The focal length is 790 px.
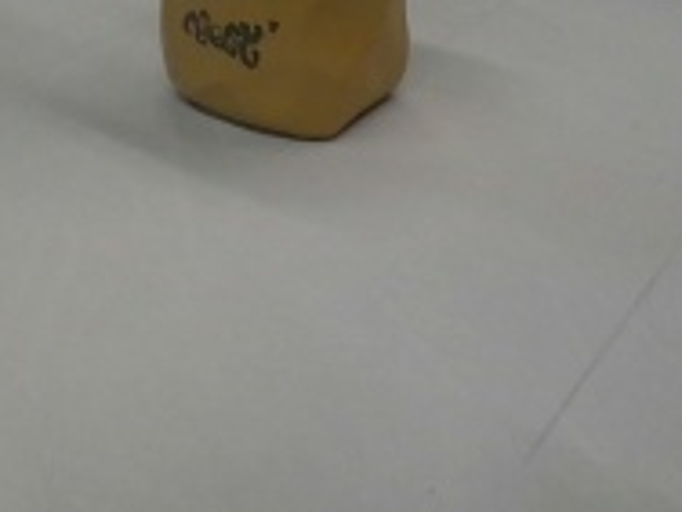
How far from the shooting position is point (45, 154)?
0.256 metres

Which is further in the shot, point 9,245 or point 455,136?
point 455,136

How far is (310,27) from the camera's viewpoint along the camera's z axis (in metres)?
0.237

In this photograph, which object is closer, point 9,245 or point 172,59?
point 9,245

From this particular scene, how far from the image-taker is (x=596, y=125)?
10.66 inches

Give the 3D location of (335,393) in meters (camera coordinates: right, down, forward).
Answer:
(-0.001, 0.031, 0.173)

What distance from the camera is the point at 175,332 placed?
188 millimetres

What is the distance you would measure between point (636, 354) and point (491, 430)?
0.140ft

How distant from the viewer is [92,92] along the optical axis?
0.957ft

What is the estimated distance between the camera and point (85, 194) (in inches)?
9.32

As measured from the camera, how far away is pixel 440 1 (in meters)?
0.364

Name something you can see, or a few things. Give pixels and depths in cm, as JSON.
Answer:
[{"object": "pouch", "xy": [288, 5], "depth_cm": 23.4}]

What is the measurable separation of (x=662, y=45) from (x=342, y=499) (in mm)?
251

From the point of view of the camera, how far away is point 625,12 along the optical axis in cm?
35.4

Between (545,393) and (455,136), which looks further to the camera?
(455,136)

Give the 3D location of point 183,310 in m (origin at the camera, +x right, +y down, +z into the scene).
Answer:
(-0.040, 0.014, 0.195)

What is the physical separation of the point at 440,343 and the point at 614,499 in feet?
0.171

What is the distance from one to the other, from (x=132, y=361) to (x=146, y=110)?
0.126 meters
